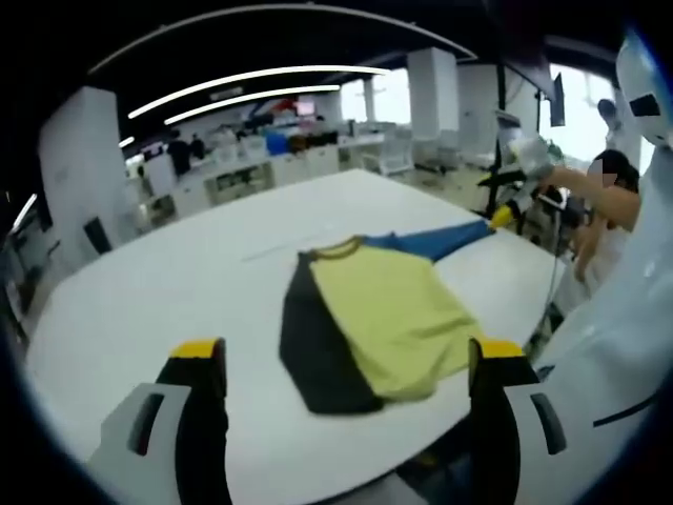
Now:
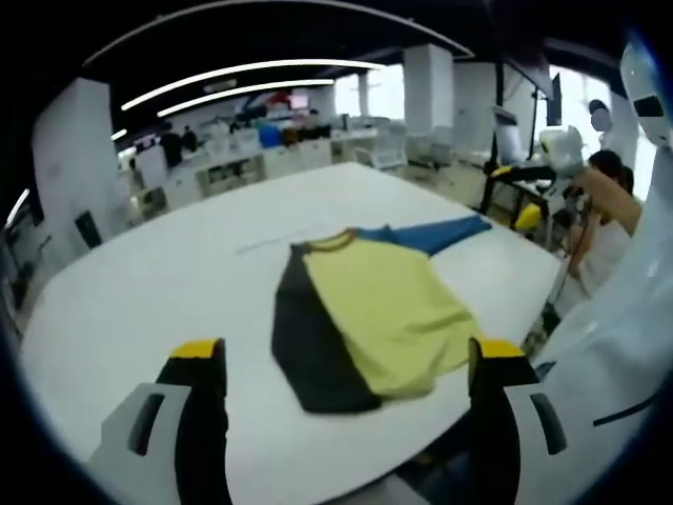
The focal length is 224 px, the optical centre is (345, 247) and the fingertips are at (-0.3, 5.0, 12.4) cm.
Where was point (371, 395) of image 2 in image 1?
[373, 397]
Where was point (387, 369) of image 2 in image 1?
[389, 372]
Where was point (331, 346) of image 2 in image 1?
[336, 350]
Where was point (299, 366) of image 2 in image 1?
[305, 369]
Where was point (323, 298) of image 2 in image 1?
[329, 304]
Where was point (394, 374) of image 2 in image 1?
[396, 376]
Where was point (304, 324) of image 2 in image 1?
[310, 329]
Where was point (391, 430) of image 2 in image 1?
[393, 431]
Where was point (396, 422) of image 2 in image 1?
[398, 423]
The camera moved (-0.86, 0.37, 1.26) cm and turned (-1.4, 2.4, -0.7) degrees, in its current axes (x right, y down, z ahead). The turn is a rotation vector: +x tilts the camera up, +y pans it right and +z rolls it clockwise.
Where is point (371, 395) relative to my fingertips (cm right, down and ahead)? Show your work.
In image 1: (373, 397)
Lens distortion: too large to triangulate
Depth by eye ≈ 23.5 cm
Right of the camera ≈ 3.2 cm
Down from the camera ≈ 18.5 cm
From the fingertips = (right, down, depth) - fingertips = (3.2, 18.5, 23.5) - (-0.3, 5.0, 12.4) = (3.5, 13.5, 11.1) cm
Between the fingers? no
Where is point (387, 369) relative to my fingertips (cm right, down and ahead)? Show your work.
In image 1: (389, 372)
Lens distortion: too large to triangulate
Depth by eye ≈ 27.1 cm
Right of the camera ≈ 5.7 cm
Down from the camera ≈ 16.8 cm
From the fingertips = (right, down, depth) - fingertips = (5.7, 16.8, 27.1) - (-0.3, 5.0, 12.4) = (6.0, 11.8, 14.7) cm
Between the fingers? no
